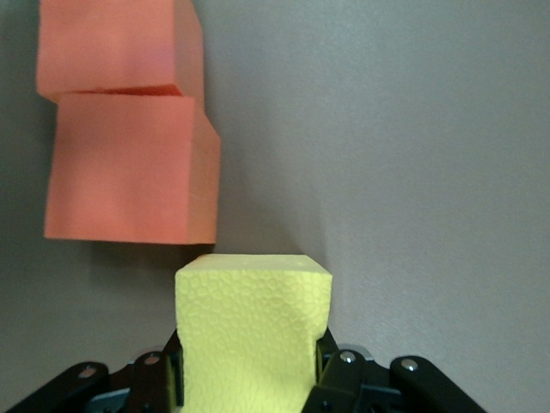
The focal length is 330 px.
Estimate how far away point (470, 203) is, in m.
0.187
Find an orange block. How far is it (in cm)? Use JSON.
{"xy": [134, 178], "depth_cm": 13.4}
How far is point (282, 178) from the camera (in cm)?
19.2
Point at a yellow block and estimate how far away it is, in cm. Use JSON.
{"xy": [253, 311], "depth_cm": 12.2}
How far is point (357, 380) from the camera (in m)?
0.103
